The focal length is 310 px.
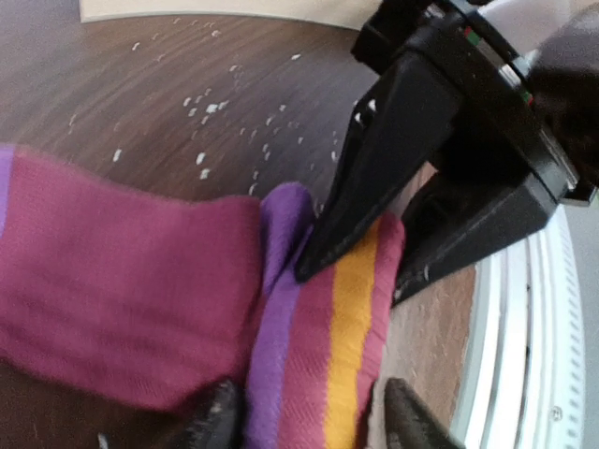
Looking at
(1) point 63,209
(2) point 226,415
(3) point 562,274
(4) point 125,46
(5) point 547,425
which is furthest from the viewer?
(3) point 562,274

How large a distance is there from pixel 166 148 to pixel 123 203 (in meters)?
0.042

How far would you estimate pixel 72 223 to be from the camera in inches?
3.95

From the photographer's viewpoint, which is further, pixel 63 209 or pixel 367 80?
pixel 367 80

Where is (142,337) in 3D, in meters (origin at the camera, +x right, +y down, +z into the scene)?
(-0.055, 0.034, 0.091)

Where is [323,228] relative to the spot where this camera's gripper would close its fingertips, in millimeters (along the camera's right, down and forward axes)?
(4, -54, 1)

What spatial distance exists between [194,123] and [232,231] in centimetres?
7.7

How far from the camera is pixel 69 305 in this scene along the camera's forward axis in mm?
87

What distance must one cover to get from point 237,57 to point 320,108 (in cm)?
7.6

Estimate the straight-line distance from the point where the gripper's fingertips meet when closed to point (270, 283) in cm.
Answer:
4.0

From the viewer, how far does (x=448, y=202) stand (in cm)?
10.9

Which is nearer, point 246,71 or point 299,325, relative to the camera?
point 299,325

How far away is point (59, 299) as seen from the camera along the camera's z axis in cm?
8.6

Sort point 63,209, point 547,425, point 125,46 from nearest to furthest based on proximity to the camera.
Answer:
point 63,209
point 547,425
point 125,46

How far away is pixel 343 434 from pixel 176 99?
181 mm

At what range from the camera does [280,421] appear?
6.9cm

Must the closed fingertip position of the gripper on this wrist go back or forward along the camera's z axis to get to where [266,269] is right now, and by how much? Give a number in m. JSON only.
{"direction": "forward", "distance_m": 0.019}

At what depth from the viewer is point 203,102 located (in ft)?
0.548

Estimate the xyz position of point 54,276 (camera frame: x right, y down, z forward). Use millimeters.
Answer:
(-93, 16, 89)

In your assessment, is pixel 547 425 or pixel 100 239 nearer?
pixel 100 239

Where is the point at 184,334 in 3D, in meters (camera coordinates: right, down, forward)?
(-0.042, 0.034, 0.097)

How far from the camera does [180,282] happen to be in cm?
10.6

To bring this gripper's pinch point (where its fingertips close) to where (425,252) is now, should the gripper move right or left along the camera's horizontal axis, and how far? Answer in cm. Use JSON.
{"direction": "right", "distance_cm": 3.7}

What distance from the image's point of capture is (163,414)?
87 millimetres

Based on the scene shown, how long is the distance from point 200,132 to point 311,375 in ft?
0.438

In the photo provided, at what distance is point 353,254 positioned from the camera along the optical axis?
0.311 ft

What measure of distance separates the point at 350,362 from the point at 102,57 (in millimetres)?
232
